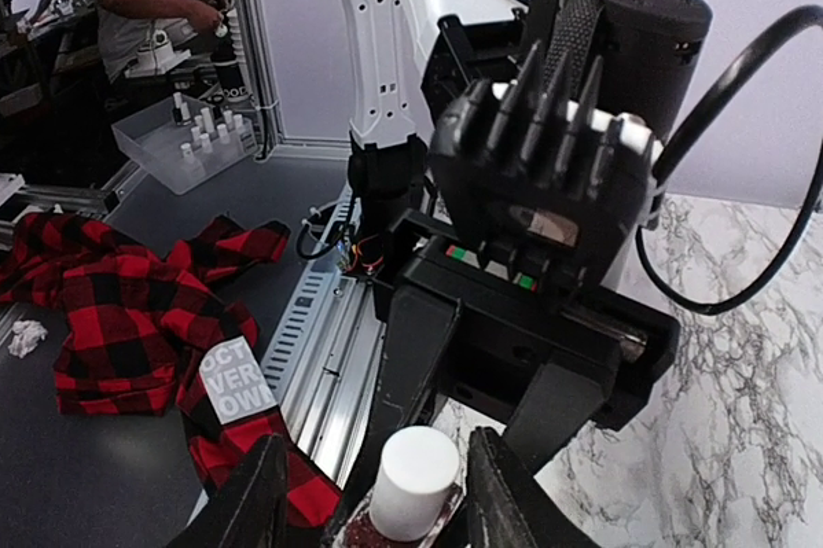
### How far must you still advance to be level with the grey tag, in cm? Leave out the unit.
20.5

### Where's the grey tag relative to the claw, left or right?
left

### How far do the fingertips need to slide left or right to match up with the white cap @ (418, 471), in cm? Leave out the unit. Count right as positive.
0.8

